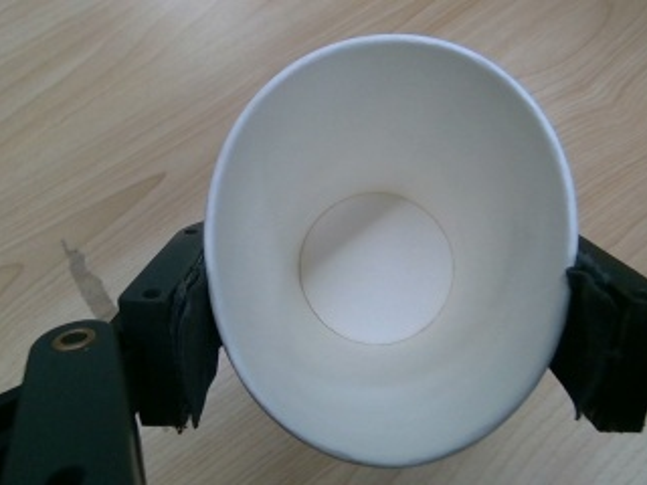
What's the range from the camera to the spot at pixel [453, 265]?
13.4 cm

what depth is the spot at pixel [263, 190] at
9.8 cm

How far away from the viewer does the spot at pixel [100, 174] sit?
20.3 cm

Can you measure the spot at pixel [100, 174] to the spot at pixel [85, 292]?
5.5 cm

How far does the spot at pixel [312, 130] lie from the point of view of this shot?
9.9 cm

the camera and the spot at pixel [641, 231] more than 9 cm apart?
yes

